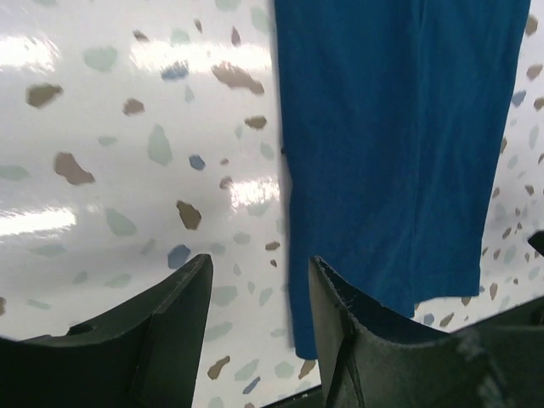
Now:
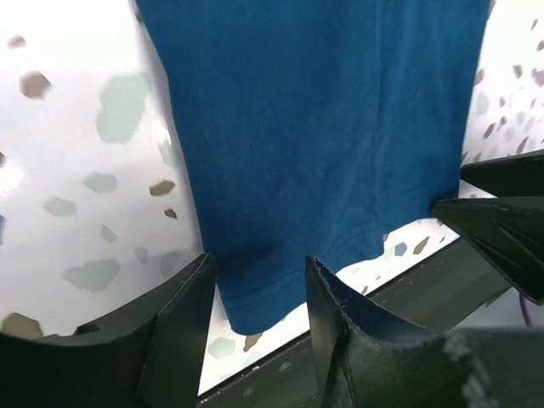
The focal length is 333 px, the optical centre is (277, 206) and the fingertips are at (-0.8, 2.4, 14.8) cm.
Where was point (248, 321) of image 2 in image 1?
[308, 351]
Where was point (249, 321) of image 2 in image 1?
[309, 351]
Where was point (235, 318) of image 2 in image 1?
[299, 344]
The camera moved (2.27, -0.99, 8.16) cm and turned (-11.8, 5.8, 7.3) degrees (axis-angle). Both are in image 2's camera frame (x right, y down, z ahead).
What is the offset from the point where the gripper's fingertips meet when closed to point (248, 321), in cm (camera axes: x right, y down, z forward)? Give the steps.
Match in image 1: (308, 351)
Lens distortion: small
With the camera's turn undone = (308, 351) rotated by (11.8, -5.8, -7.3) degrees = (286, 272)
Parallax in y = 272 - 321 = -49 px
Pixels from centre = 272 - 206 = 66 px
Depth = (focal length · move down - pixels from centre · move ahead) / parallax = (333 · (-0.99) - 66 · 8.16) / (-49) = (-329.67 - 538.56) / (-49) = -868.23 / (-49) = 17.7 cm
Right of the camera = (x - centre x) · depth / focal length = (248 - 277) · 17.7 / 333 = -1.5 cm
Down from the camera = (y - centre y) · depth / focal length = (321 - 206) · 17.7 / 333 = 6.1 cm
Offset = (right, down, depth) - fingertips = (-1.5, 6.1, 17.7) - (-0.8, 2.4, 14.8) = (-0.7, 3.7, 2.9) cm
Between the fingers? no
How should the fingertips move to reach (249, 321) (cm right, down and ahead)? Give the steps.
Match in image 1: (309, 351)
Lens distortion: small
With the camera's turn undone = (309, 351) rotated by (11.8, -5.8, -7.3) degrees = (287, 272)
Parallax in y = 272 - 321 = -49 px
Pixels from centre = 272 - 206 = 66 px
Depth = (focal length · move down - pixels from centre · move ahead) / parallax = (333 · (-0.99) - 66 · 8.16) / (-49) = (-329.67 - 538.56) / (-49) = -868.23 / (-49) = 17.7 cm
Right of the camera = (x - centre x) · depth / focal length = (249 - 277) · 17.7 / 333 = -1.5 cm
Down from the camera = (y - centre y) · depth / focal length = (321 - 206) · 17.7 / 333 = 6.1 cm
Offset = (right, down, depth) - fingertips = (-1.5, 6.1, 17.7) - (-0.8, 2.4, 14.8) = (-0.7, 3.7, 2.9) cm
Between the fingers? no
